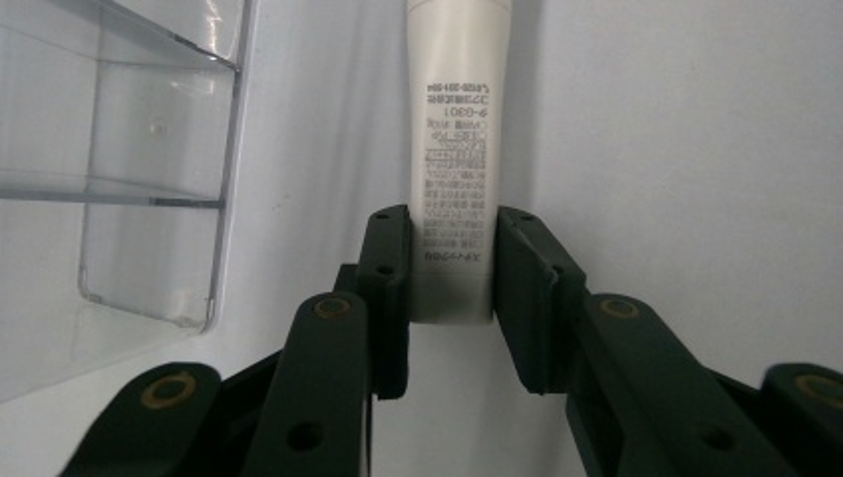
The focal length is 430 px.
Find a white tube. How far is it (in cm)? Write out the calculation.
Position in the image: (458, 28)
Opposite edges: (412, 161), (498, 161)
Span in pixels = 498 - 412 = 86 px
True span: about 1.7 cm
Distance = focal length * true span / span in pixels = 430 * 1.7 / 86 = 8.5 cm
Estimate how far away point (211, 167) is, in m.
0.136
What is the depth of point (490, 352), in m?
0.117
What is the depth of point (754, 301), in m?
0.101
